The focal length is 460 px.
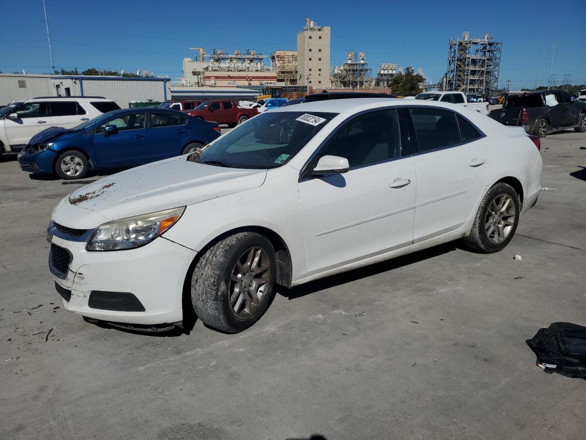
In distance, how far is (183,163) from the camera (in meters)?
4.26

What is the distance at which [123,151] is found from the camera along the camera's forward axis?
10.5 metres

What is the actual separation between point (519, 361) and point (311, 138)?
2205mm

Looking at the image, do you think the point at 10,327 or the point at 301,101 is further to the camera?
the point at 301,101

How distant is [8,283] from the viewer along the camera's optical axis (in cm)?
454

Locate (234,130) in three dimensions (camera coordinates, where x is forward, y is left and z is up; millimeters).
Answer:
(4789, 608, 925)

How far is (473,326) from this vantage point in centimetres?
352

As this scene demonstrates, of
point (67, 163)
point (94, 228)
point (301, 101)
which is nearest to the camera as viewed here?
point (94, 228)

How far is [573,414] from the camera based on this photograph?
2533mm

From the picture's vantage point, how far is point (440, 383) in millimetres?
2830

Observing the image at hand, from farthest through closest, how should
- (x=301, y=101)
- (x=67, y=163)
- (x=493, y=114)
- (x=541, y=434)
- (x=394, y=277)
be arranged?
(x=493, y=114) → (x=301, y=101) → (x=67, y=163) → (x=394, y=277) → (x=541, y=434)

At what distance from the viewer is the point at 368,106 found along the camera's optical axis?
4.12 m

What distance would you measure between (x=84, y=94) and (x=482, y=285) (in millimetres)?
35301

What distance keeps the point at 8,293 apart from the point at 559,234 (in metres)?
6.11

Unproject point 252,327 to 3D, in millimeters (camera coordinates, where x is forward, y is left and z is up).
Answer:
(3570, 316, -831)

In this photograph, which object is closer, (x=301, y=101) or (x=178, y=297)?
(x=178, y=297)

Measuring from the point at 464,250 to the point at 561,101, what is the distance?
15.5 metres

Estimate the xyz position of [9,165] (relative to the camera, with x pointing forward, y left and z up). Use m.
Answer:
(13.60, 8.31, 1.61)

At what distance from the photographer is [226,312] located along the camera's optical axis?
10.7 feet

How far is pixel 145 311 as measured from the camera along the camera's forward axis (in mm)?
3100

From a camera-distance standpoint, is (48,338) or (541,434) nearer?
(541,434)

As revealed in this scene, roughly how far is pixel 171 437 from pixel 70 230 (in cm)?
163

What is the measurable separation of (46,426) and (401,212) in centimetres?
300
